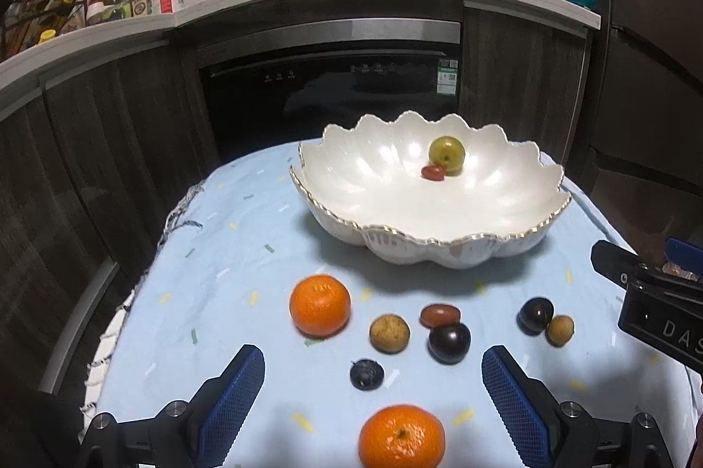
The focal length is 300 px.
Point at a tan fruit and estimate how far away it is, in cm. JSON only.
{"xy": [390, 334], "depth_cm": 19.2}
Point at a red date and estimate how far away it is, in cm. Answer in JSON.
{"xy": [439, 315], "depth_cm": 20.8}
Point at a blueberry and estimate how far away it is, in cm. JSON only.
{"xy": [367, 373], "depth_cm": 17.9}
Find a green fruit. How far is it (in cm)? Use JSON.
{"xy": [446, 152], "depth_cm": 34.4}
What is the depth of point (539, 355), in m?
0.19
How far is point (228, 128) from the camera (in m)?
0.61
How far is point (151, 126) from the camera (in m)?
0.43
